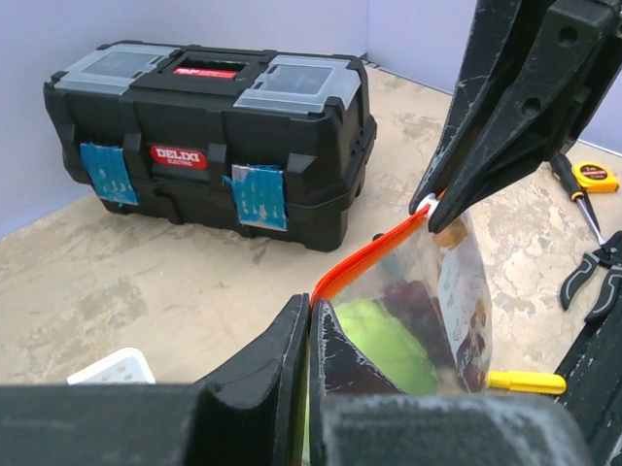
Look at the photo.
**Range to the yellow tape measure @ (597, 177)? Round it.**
63 cm

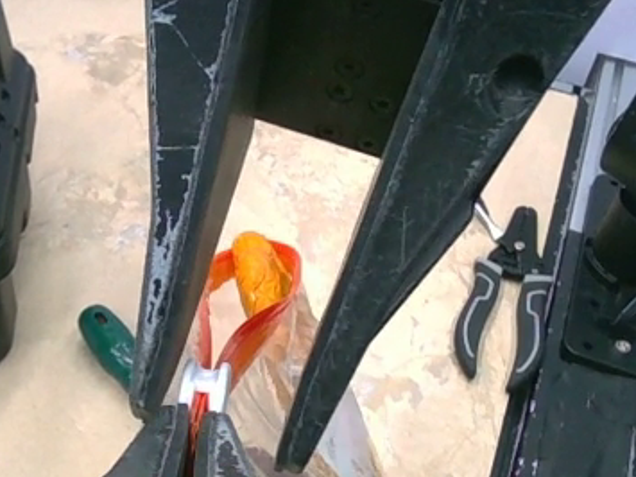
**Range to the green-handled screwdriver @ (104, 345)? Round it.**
46 cm

